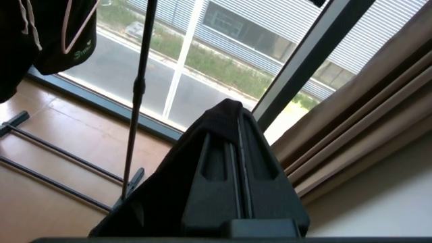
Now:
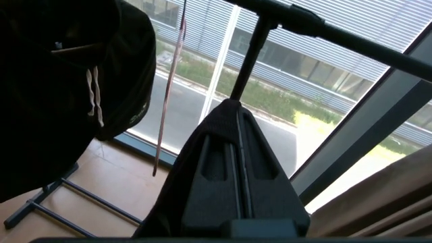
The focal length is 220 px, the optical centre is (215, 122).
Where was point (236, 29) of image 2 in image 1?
[211, 3]
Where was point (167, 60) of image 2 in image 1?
[138, 32]
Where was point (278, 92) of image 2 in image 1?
[251, 71]
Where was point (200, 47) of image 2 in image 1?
[174, 20]
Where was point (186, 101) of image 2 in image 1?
[160, 77]
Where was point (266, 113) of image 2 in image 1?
[238, 91]
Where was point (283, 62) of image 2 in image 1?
[257, 41]
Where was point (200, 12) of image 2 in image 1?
out of view
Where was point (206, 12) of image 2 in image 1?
out of view
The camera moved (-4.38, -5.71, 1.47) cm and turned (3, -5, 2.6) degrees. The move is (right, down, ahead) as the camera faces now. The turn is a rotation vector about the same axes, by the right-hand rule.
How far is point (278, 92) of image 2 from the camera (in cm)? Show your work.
Match in image 1: (251, 71)
Lens distortion: small
Corrected for the turn = (251, 71) rotated by (-3, 5, -2.6) degrees = (268, 80)
Parallax in y = 80 - 92 = -12 px
Pixels from centre = 80 - 122 = -42 px
Depth = (focal length · move down - pixels from centre · move ahead) / parallax = (220 · (-5.71) - (-42) · 1.47) / (-12) = (-1256.2 - (-61.74)) / (-12) = -1194.46 / (-12) = 99.5 cm
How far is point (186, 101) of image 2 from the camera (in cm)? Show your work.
Match in image 1: (160, 77)
Lens distortion: small
Corrected for the turn = (160, 77) rotated by (-3, 5, -2.6) degrees = (179, 92)
Parallax in y = 92 - 101 = -9 px, too small to triangulate
Depth ≈ 123.7 cm
